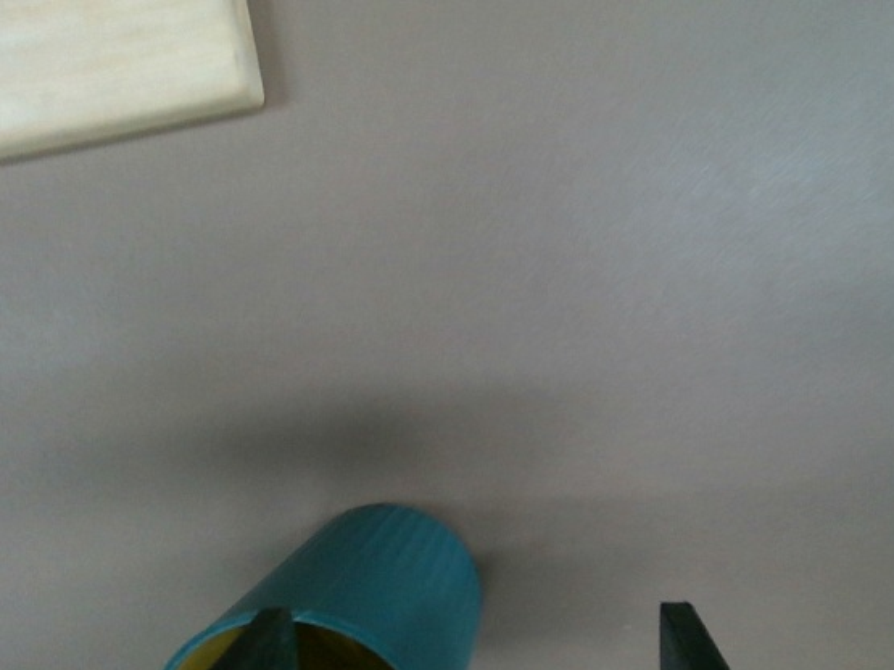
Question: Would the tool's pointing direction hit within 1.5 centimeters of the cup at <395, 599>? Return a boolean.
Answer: False

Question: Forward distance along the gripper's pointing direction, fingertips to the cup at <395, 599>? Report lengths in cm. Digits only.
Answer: 1.6

